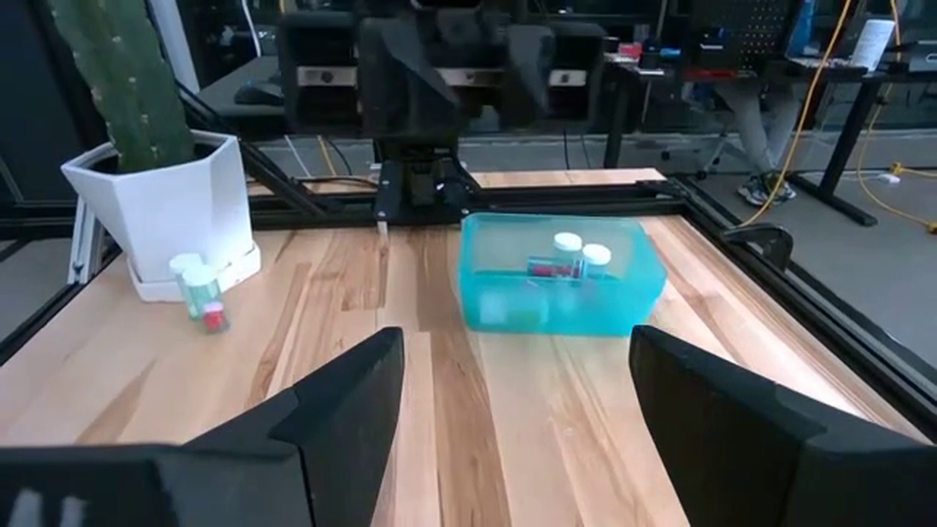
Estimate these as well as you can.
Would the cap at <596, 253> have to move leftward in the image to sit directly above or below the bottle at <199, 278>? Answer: yes
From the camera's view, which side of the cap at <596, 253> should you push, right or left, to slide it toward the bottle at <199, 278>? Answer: right
